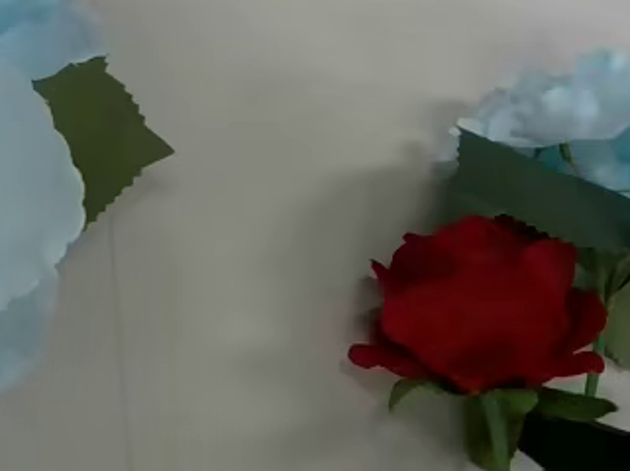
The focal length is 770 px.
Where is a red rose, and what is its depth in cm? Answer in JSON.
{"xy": [470, 303], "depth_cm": 26.2}
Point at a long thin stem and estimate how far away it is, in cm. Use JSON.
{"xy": [499, 442], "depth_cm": 30.4}
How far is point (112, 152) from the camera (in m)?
0.24
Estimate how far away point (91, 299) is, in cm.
25.9
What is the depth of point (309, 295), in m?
0.30
